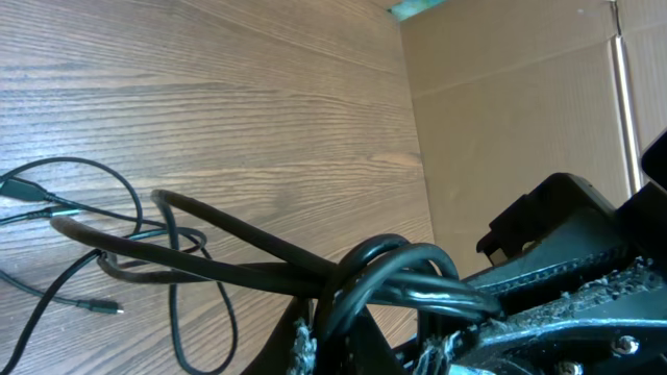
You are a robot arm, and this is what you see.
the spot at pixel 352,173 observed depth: 67.5 cm.
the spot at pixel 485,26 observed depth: 79.4 cm.
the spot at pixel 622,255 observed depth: 11.9 cm.
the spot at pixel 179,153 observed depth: 41.0 cm.
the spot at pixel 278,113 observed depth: 54.2 cm.
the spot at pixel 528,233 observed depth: 16.5 cm.
